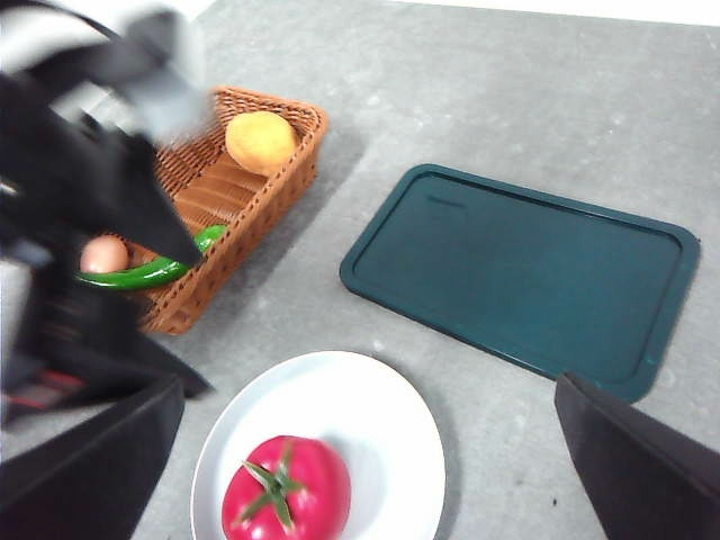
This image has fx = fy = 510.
what depth is the curved green pepper near (152, 271) at
Use metres. Number only.
0.48
hmm, the curved green pepper near (152, 271)... left of my hand or right?
left
